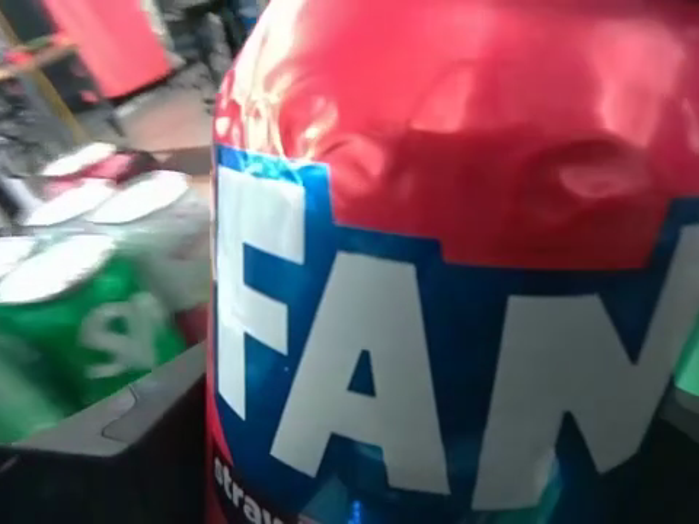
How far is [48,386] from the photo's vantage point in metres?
0.216

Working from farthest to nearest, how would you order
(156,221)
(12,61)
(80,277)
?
1. (12,61)
2. (156,221)
3. (80,277)

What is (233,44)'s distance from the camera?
4308mm

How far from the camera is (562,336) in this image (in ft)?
0.166

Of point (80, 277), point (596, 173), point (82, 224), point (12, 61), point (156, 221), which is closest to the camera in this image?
point (596, 173)

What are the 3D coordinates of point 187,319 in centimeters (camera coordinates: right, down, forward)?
(-9.8, 3.5, 28.2)

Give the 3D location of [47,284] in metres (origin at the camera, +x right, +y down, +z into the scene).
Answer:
(-0.136, 0.010, 0.208)

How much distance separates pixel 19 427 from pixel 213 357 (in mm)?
185

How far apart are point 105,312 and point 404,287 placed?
20.7cm

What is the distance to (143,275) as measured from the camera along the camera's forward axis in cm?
25.5

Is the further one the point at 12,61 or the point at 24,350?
the point at 12,61

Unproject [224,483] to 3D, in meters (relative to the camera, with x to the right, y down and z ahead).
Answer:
(-0.018, 0.033, 0.069)

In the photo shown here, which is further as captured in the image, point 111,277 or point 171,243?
point 171,243

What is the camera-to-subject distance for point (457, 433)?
0.054 meters

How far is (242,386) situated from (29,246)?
27.1cm

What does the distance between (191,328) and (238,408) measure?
0.781ft

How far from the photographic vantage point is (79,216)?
28.0cm

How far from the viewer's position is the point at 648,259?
0.050m

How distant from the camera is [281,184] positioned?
0.053 meters

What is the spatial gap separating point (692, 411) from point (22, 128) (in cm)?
428.1

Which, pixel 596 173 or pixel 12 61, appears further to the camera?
pixel 12 61

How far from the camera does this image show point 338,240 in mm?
51

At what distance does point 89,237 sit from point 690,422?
252 mm
